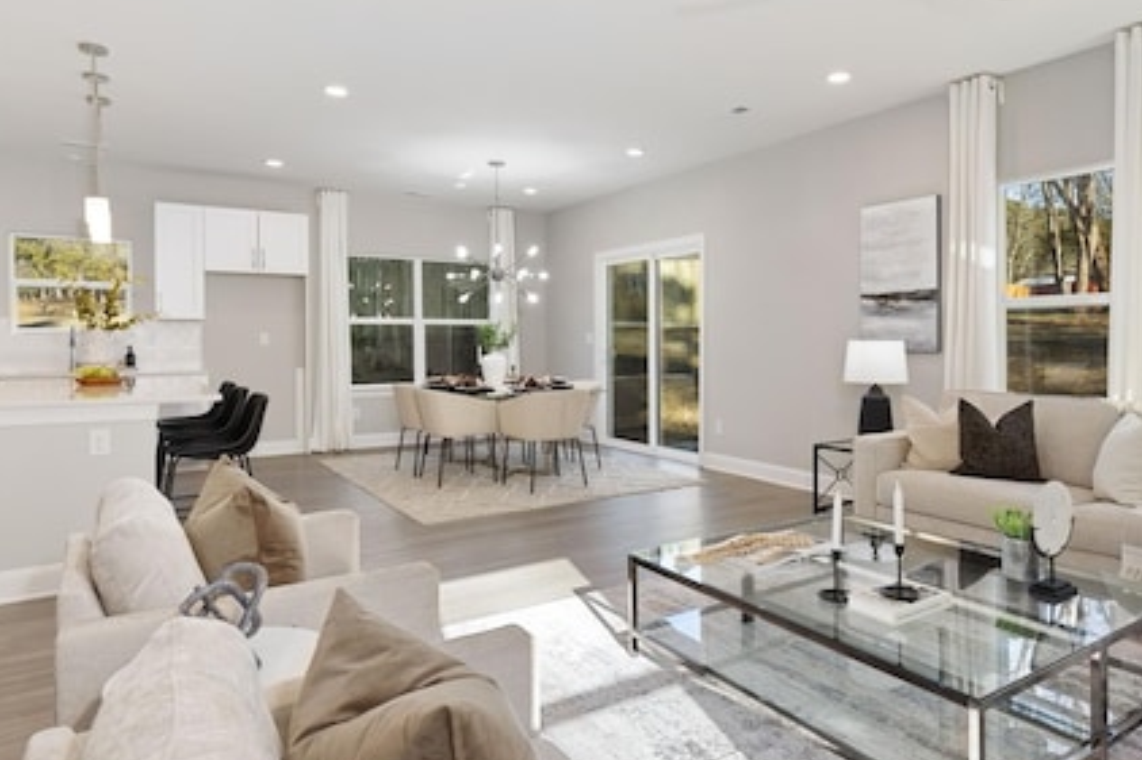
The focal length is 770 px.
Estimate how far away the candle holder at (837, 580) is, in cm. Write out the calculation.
Edge pixels: (842, 549), (828, 602)
Actual size ≈ 18.2 cm
Size in pixels = √((842 − 828)² + (602 − 549)²) = 55 px
Depth = focal length × actual size ÷ size in pixels = 770 × 18.2 ÷ 55 = 254.8 cm
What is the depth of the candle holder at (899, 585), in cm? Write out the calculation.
Edge pixels: (899, 544), (899, 602)
Actual size ≈ 18.9 cm
Size in pixels = 602 − 544 = 58 px
Depth = focal length × actual size ÷ size in pixels = 770 × 18.9 ÷ 58 = 250.9 cm
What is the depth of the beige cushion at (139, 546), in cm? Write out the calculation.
Edge pixels: (133, 477), (133, 613)
Actual size ≈ 31.2 cm
Size in pixels = 613 − 477 = 136 px
Depth = focal length × actual size ÷ size in pixels = 770 × 31.2 ÷ 136 = 176.6 cm
